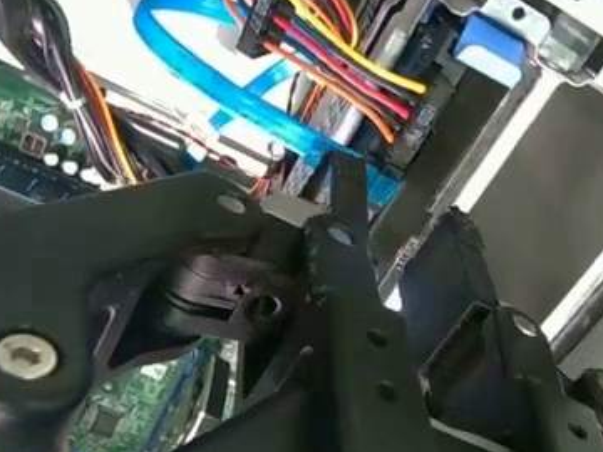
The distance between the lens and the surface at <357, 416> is 0.073 metres.
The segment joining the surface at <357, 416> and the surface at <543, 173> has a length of 0.224 metres.
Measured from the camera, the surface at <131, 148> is 0.276 metres away.
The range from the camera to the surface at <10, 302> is 0.073 metres.
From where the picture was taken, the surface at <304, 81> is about 0.266 metres away.
